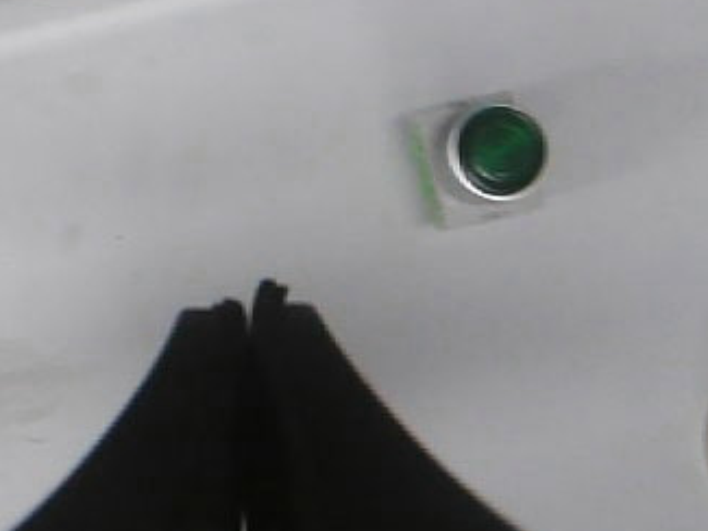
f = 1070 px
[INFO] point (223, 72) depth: 35.7 centimeters
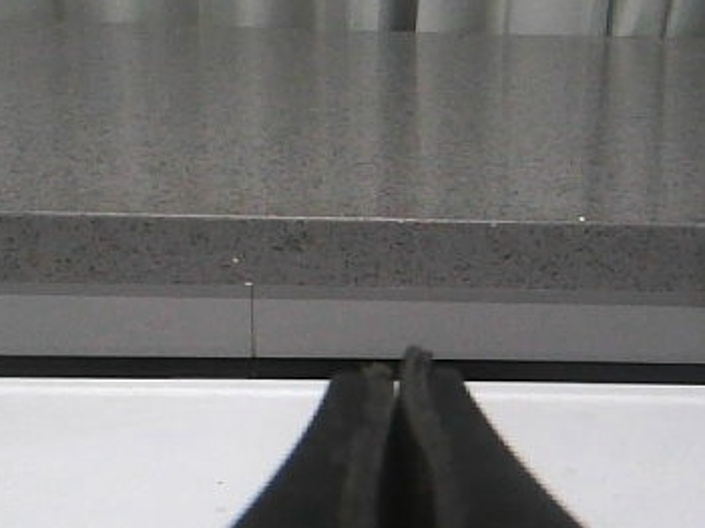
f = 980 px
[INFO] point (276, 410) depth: 52.5 centimeters
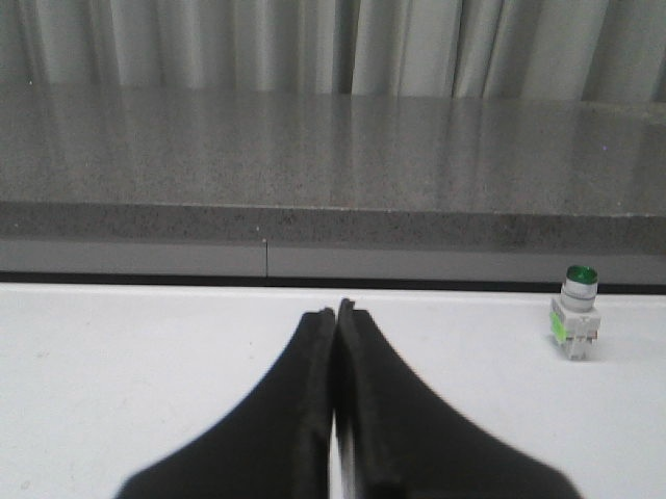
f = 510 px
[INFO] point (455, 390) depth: 42.4 centimeters
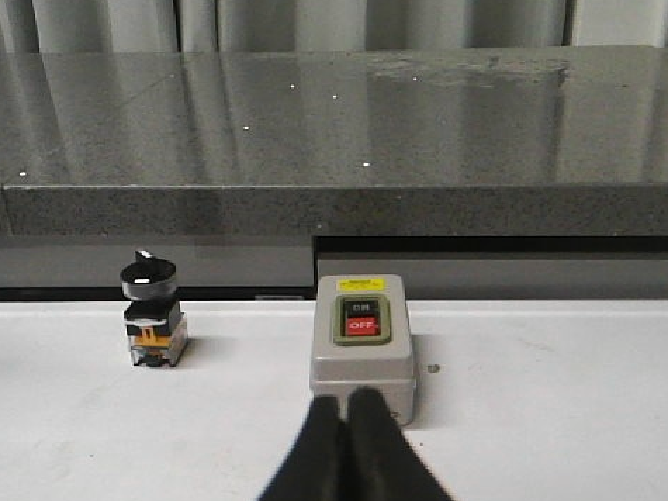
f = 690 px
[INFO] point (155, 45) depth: 106.0 centimeters
